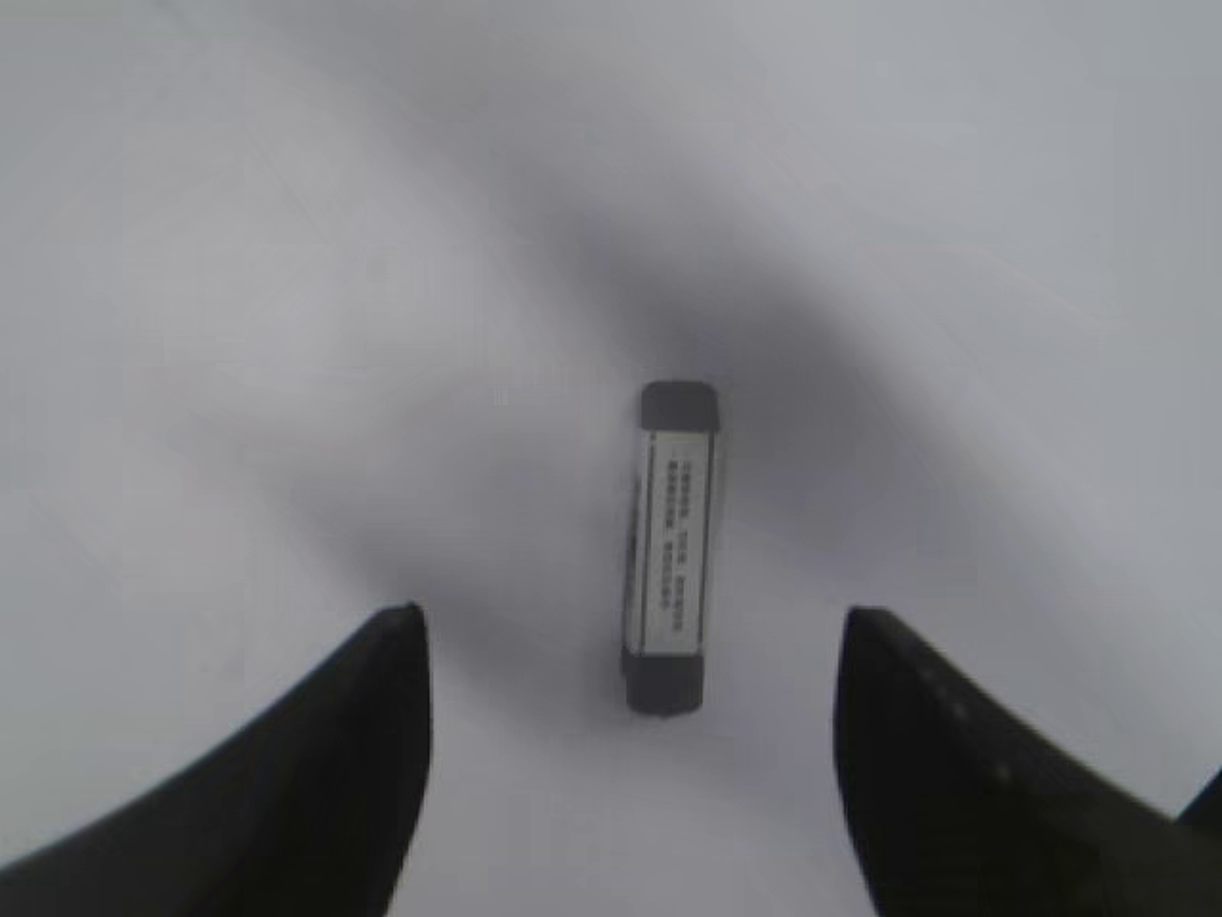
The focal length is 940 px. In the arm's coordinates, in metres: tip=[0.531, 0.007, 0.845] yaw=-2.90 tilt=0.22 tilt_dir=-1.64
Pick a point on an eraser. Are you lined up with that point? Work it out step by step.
Eraser: pixel (680, 421)
Where the gripper would land: (599, 525)
Error right in the image ≈ 0.016 m
Error up in the image ≈ 0.023 m
Image right, in the arm's axes = (cos(yaw), sin(yaw)) = (cos(-2.90), sin(-2.90)) = (-0.971, -0.239)
Image up, in the arm's axes = (-sin(yaw), cos(yaw)) = (0.239, -0.971)
Move = error right * image right + error up * image up = 0.016 * (-0.971, -0.239) + 0.023 * (0.239, -0.971) = (-0.010, -0.026) m
Target = tip + move = (0.531, 0.007) + (-0.010, -0.026) = (0.521, -0.019) m
Length of the move = sqrt((-0.010)^2 + (-0.026)^2) = 0.028 m
Lined up (within 0.02 m)? 0.028 >= 0.02, so no
